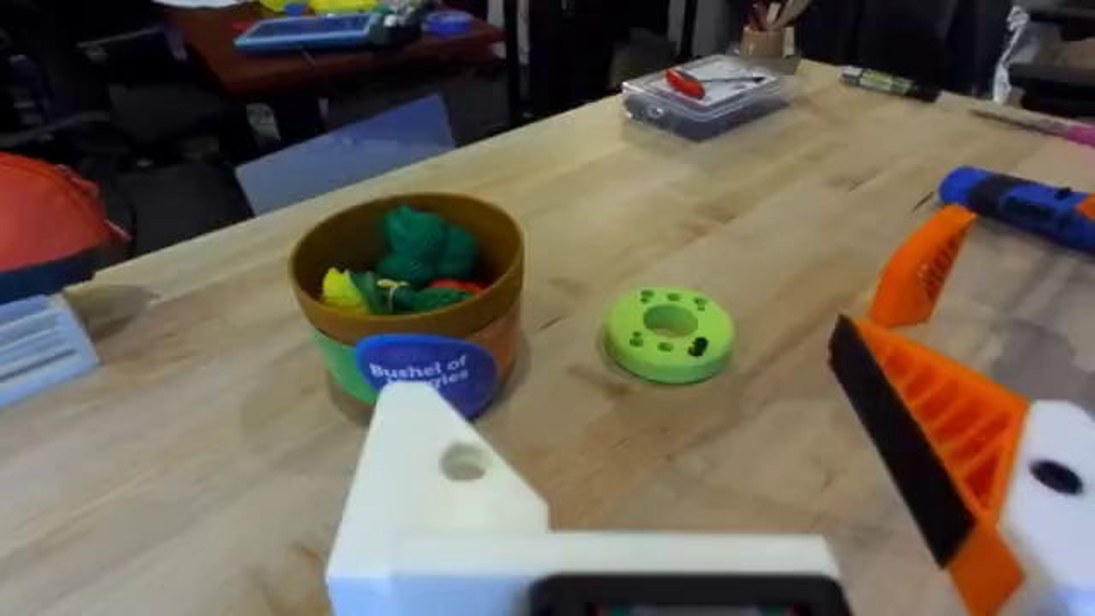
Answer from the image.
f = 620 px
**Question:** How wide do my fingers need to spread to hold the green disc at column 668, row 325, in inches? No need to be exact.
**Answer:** 3 inches

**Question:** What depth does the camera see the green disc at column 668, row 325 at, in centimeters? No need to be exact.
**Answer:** 45 centimeters

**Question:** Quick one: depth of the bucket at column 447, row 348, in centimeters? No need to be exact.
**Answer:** 33 centimeters

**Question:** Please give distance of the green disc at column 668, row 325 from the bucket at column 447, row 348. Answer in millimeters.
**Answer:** 186 millimeters

